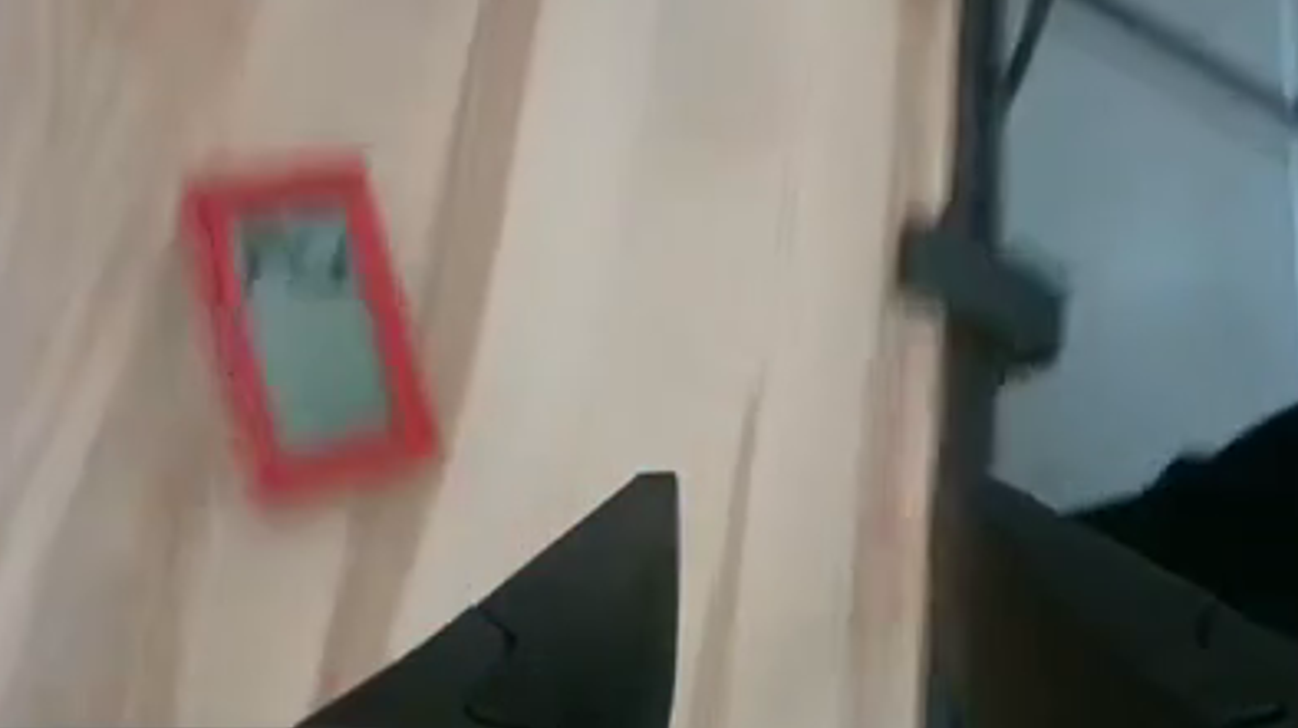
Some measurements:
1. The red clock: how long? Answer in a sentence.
Measured along its longest side, the red clock is about 6.3cm.
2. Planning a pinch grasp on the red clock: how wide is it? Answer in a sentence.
The real-world width of the red clock is close to 3.5cm.
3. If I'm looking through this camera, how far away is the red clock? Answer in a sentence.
The depth of the red clock is 20.6cm.
